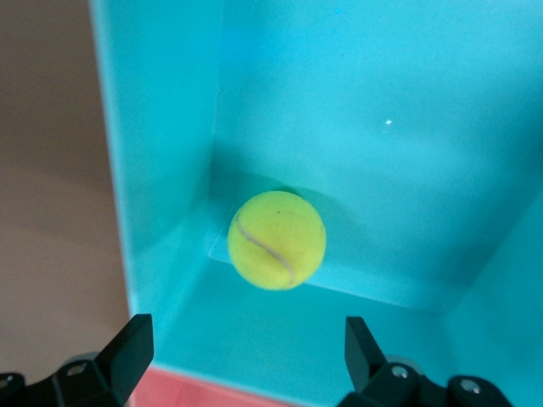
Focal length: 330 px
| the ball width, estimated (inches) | 2.4 |
